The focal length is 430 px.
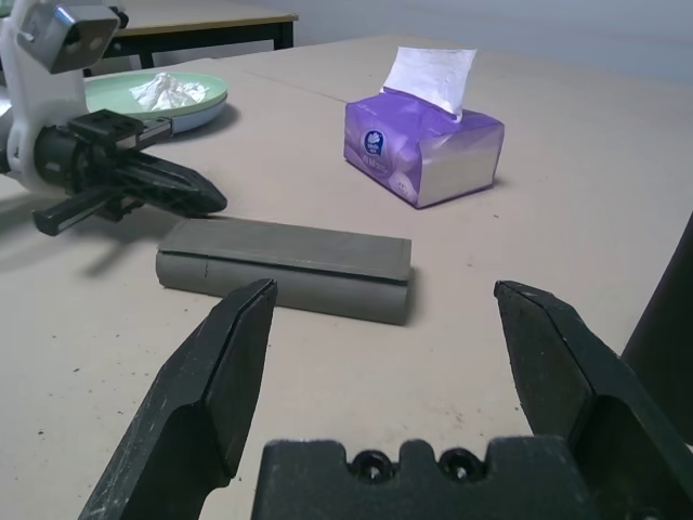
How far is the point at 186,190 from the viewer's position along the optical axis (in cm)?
29.0

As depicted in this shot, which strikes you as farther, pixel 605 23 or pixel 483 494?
pixel 605 23

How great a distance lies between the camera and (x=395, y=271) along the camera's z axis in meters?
0.245

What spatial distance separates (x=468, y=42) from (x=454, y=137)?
1.221 meters

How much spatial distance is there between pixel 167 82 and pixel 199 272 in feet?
1.005

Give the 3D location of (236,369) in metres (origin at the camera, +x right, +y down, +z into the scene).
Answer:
(-0.023, 0.025, 0.093)

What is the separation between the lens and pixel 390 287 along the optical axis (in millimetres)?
242

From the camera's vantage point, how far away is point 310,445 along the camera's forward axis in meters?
0.061

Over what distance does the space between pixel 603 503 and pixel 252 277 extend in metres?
0.206

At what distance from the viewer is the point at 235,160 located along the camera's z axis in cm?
42.8

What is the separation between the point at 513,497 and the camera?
54 mm

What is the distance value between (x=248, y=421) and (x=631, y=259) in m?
0.330

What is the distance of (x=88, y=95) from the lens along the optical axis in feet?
1.735

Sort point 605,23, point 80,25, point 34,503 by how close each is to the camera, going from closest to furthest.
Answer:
1. point 34,503
2. point 80,25
3. point 605,23

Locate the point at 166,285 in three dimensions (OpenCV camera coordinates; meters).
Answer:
(-0.108, 0.018, 0.263)

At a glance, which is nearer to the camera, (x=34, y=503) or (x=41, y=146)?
(x=34, y=503)

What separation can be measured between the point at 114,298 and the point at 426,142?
25.1 centimetres

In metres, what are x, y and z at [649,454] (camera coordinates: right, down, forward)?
(0.049, 0.032, 0.068)

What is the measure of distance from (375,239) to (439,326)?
0.219ft

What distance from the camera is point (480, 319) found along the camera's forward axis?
258 mm

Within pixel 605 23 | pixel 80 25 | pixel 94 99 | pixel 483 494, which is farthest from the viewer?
pixel 605 23

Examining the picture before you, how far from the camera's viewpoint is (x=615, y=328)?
0.841 feet
